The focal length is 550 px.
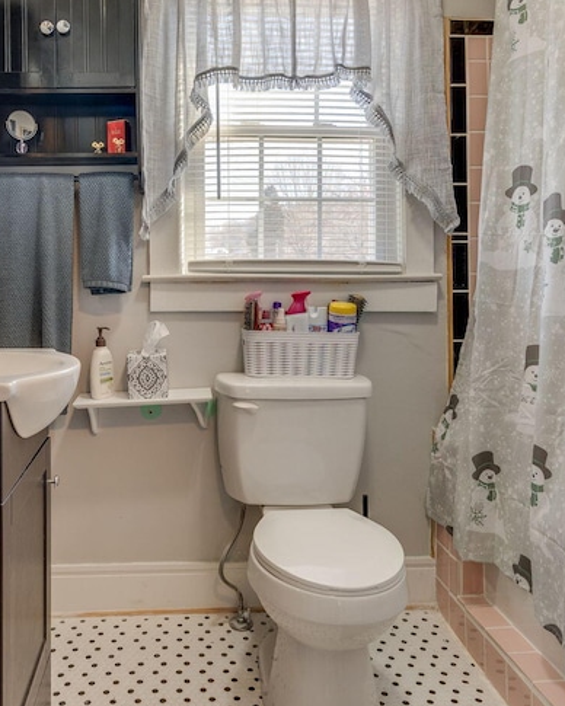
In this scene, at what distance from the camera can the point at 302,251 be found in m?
1.91

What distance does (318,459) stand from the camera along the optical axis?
179 centimetres

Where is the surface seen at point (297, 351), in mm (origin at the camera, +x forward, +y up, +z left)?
(1818, 14, -42)

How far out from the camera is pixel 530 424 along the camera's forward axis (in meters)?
1.61

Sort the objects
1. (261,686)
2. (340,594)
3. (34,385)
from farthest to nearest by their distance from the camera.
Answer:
(261,686), (340,594), (34,385)

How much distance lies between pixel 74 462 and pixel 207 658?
723mm

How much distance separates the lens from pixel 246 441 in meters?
1.76

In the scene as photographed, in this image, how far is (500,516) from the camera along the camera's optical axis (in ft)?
5.78

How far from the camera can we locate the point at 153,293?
6.02ft

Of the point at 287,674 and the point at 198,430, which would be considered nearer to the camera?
the point at 287,674

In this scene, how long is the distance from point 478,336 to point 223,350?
2.66 feet

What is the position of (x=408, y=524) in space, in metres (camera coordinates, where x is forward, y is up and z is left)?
(2.11, -0.58, -0.43)

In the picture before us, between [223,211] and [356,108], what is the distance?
59 centimetres

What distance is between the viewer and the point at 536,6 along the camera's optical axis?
1.49 metres

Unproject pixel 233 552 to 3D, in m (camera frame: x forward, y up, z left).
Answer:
(2.01, -0.67, 0.18)

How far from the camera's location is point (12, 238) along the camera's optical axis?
5.44 feet

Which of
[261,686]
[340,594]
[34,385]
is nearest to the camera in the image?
[34,385]

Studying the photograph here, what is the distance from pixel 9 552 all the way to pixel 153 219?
1076mm

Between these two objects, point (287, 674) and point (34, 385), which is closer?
point (34, 385)

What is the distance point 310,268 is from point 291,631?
41.8 inches

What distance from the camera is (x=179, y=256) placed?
1836mm

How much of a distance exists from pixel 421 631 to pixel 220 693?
708 mm

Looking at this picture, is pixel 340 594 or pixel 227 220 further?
pixel 227 220
